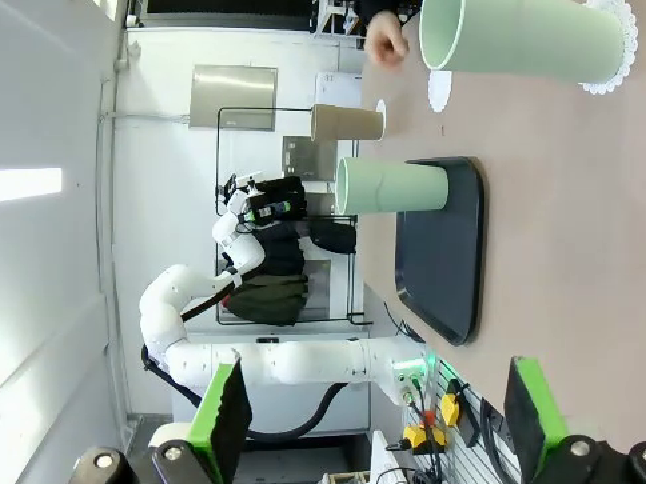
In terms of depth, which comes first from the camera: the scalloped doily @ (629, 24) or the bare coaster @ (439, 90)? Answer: It looks like the scalloped doily is nearer.
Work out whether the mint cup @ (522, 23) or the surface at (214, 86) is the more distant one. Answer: The surface at (214, 86) is the farther one.
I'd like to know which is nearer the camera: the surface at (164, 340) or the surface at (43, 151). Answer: Should be the surface at (164, 340).
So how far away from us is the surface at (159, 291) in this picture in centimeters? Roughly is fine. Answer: Approximately 119 centimeters.
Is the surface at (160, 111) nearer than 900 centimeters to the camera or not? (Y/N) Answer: Y
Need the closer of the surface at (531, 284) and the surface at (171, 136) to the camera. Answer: That would be the surface at (531, 284).
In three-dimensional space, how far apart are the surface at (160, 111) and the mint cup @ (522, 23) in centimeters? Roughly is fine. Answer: My estimate is 438 centimeters.
